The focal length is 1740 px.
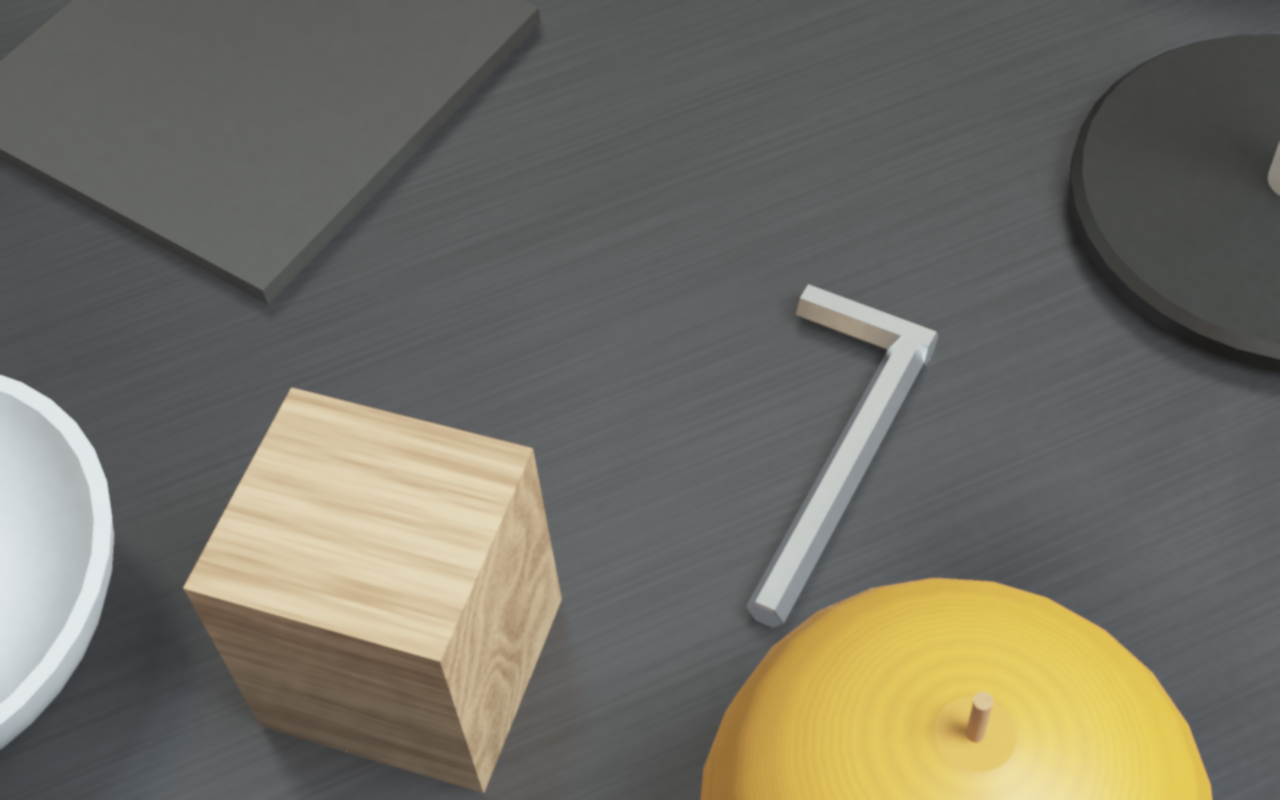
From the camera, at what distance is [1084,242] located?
0.362 metres

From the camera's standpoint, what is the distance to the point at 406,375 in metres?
0.356

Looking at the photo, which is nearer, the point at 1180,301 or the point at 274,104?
the point at 1180,301

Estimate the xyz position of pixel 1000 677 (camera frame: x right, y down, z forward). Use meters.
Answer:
(0.049, 0.038, 0.236)

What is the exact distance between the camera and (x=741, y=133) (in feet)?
1.277

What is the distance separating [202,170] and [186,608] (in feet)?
0.353

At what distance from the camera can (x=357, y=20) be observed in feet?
1.346

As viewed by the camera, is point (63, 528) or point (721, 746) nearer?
point (721, 746)

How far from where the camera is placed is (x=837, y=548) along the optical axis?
0.327 metres

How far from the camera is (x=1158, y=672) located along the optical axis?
0.309 metres

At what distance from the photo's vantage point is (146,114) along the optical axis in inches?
15.60

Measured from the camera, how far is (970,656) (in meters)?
0.238

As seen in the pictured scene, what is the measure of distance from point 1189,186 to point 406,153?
16.9 cm

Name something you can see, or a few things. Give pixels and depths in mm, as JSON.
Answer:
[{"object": "hex key", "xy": [849, 447], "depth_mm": 332}]

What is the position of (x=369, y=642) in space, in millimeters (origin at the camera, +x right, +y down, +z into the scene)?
(-41, 37, 264)

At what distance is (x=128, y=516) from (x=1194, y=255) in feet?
0.717

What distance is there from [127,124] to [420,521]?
16.6 centimetres

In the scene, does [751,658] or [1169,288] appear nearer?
[751,658]
